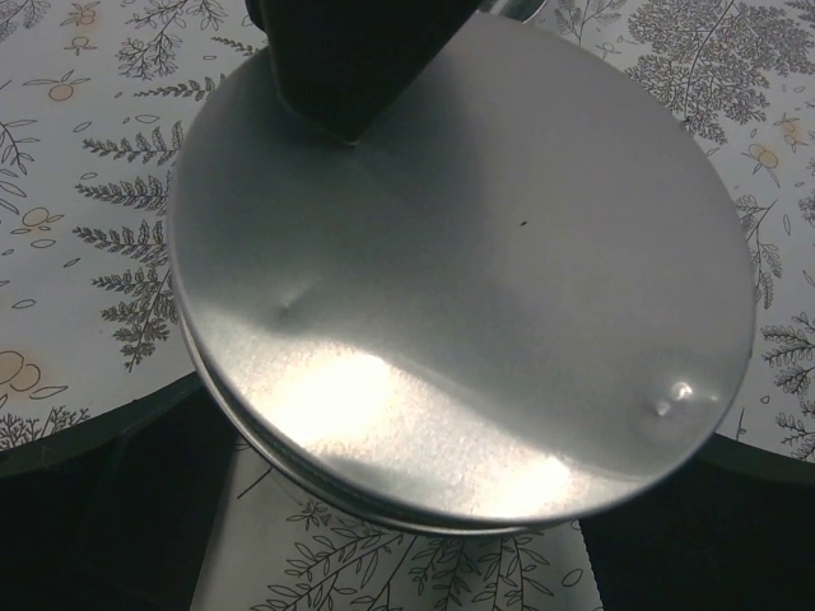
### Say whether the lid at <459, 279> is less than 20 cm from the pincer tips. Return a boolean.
true

